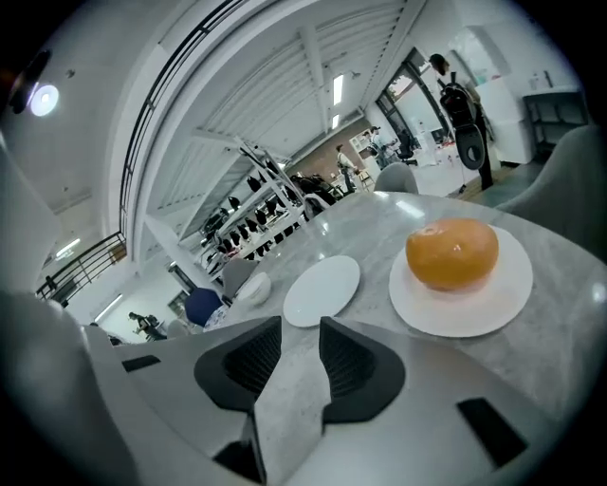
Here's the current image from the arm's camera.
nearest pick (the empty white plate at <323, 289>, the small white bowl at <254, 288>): empty white plate
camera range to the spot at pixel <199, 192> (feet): 10.5
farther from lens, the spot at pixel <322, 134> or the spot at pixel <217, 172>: spot at pixel <322, 134>
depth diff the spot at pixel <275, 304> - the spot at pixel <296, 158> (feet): -14.3
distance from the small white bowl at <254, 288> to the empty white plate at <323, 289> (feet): 0.6
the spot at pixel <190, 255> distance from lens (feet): 6.8
